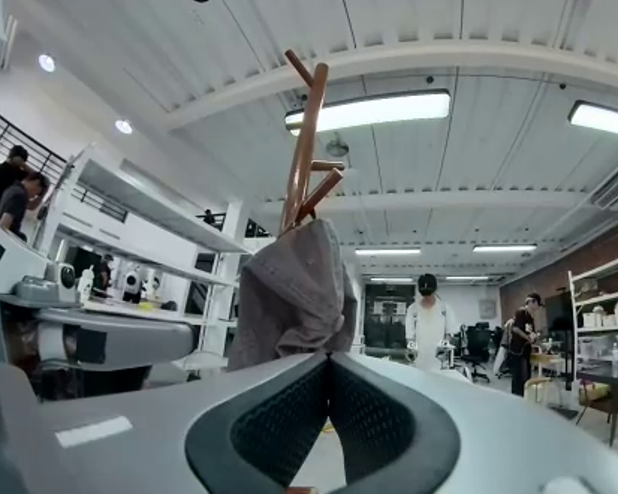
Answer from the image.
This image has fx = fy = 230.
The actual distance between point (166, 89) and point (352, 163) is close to 2.16 meters.
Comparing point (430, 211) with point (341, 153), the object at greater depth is point (430, 211).
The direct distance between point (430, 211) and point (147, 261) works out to 3.71 meters.
